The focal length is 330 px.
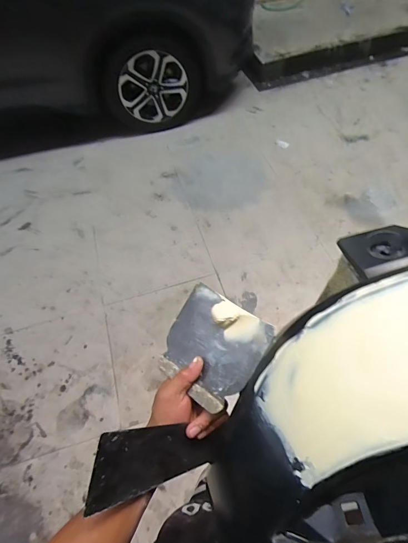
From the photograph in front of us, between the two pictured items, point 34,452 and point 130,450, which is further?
point 34,452

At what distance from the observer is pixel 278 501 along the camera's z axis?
11.62 inches

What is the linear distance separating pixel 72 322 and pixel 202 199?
103.3 cm

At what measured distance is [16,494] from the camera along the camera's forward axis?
4.205 feet

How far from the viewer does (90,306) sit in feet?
5.280

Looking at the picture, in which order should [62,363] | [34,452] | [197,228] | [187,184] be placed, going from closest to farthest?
[34,452] → [62,363] → [197,228] → [187,184]

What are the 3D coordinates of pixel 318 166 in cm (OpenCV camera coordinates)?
(73.9, -67.8, 210.9)

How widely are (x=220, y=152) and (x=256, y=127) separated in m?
0.361

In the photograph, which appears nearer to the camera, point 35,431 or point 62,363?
point 35,431

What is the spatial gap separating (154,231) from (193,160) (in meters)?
0.615

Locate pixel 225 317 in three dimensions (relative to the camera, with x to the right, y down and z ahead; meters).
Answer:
(0.024, 0.052, 0.368)

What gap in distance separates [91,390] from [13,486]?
448 millimetres

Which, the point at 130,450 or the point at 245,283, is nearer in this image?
the point at 130,450

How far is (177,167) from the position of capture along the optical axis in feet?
7.019

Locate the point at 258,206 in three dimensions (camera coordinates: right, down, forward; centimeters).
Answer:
(33.3, -39.7, 199.4)

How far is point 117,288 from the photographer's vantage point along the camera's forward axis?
1667mm

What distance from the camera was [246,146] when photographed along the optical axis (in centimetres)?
221.4

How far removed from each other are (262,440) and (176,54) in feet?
7.876

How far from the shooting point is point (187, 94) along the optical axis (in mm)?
2247

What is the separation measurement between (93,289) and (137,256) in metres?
0.281

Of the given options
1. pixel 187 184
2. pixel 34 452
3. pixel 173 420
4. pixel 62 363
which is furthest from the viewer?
pixel 187 184

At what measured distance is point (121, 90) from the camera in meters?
2.112

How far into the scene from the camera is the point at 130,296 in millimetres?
1649
